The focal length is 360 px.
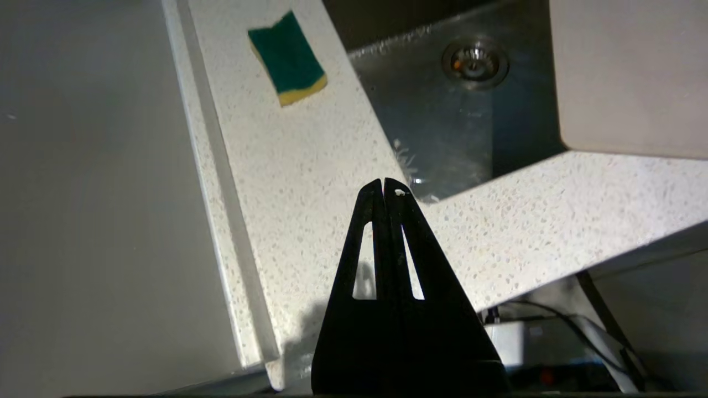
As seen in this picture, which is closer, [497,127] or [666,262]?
[497,127]

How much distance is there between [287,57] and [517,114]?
0.41 m

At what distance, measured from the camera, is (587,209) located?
31.5cm

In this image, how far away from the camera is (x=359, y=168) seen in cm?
34.7

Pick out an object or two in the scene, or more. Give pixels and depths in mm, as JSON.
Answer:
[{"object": "speckled desk", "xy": [309, 183], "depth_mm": 345}, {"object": "drain strainer", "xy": [475, 59], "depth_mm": 639}]

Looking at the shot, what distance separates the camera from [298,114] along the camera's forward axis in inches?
14.53

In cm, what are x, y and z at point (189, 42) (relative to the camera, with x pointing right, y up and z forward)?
(-16.4, 16.4, 36.1)

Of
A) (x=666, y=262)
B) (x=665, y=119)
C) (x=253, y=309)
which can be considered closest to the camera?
(x=253, y=309)

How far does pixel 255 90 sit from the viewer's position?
378 mm

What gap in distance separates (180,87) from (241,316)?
21.0cm

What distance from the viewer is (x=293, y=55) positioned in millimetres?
367

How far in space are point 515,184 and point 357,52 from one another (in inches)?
17.19

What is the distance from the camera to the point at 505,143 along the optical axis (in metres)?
0.58

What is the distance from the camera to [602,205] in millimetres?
315

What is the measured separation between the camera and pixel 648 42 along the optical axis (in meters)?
0.37

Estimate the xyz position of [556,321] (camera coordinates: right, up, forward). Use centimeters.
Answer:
(49.0, -28.2, 85.9)

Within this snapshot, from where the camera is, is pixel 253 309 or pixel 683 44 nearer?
pixel 253 309

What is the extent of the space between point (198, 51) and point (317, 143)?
0.544 feet
